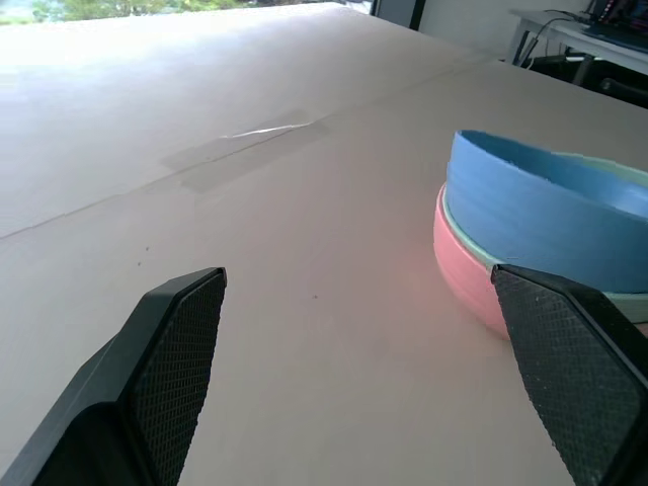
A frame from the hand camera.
point (87, 299) camera depth (m) = 0.216
point (330, 241) camera range (m) = 0.280
true distance point (2, 377) to point (43, 374) (m) = 0.016
